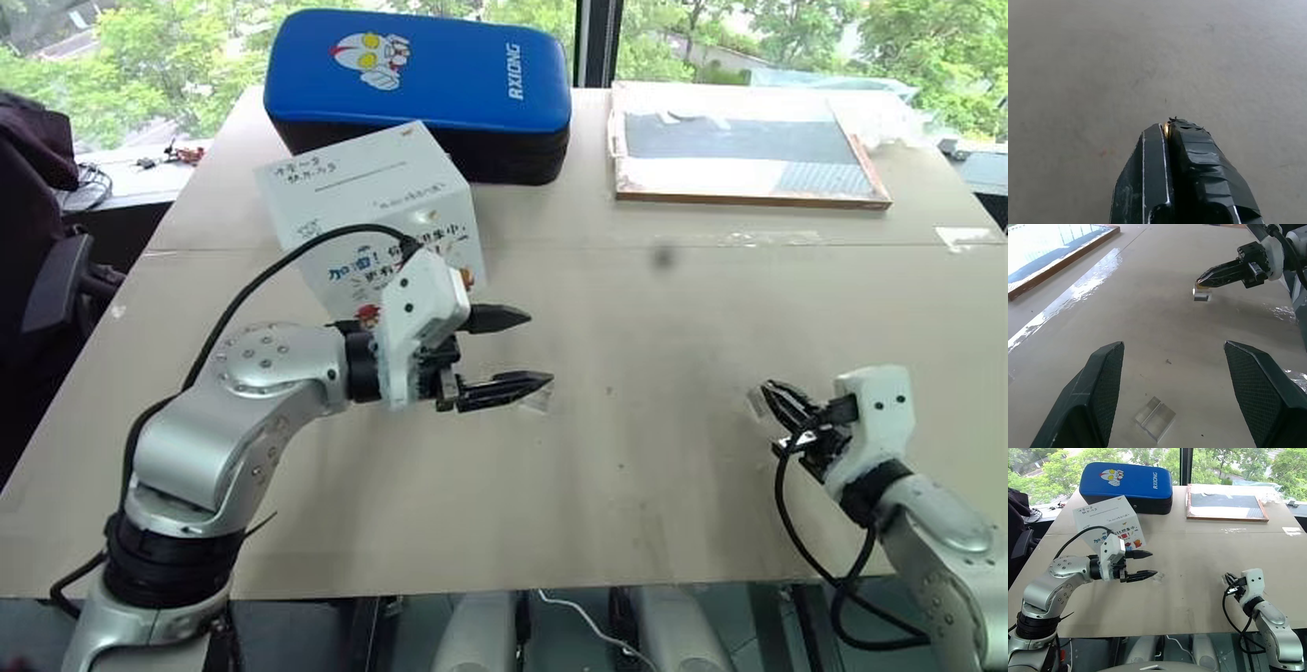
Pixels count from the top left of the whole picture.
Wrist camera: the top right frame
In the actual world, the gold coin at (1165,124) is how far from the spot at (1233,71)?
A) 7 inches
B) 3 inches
B

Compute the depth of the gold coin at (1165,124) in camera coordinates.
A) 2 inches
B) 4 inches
B

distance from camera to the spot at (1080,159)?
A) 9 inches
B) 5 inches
B

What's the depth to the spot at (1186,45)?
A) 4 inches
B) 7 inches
B

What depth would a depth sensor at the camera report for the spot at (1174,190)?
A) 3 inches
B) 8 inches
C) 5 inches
A

